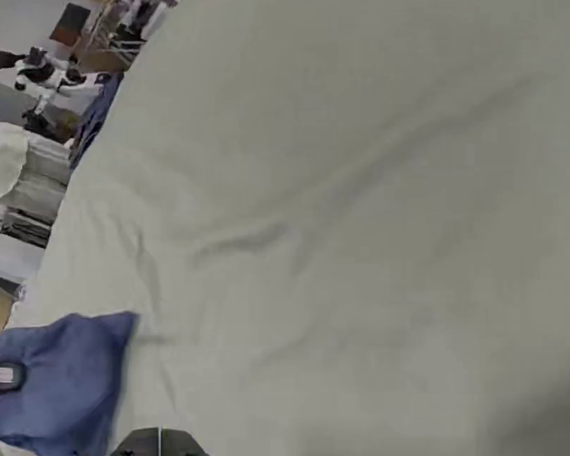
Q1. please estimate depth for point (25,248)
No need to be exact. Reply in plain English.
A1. It's about 365cm away.

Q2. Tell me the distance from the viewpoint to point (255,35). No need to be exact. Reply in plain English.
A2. Maybe 39cm.

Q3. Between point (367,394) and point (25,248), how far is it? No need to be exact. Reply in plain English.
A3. Around 446cm, point to point.

